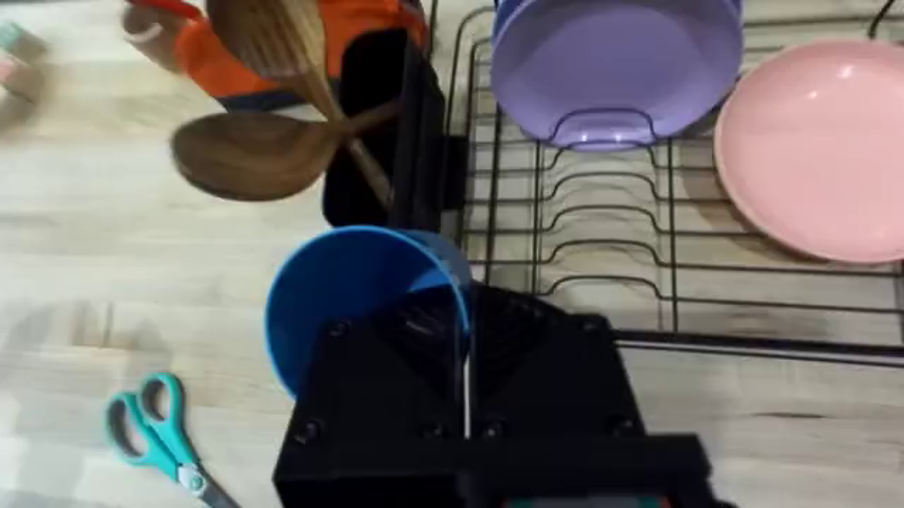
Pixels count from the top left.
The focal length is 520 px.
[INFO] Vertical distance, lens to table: 44.2 cm
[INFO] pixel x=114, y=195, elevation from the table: 0.0 cm
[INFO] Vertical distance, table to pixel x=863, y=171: 2.6 cm
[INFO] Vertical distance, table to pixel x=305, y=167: 18.1 cm
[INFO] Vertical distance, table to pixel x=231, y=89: 3.6 cm
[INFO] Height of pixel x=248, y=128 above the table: 19.3 cm
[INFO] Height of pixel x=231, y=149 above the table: 20.8 cm
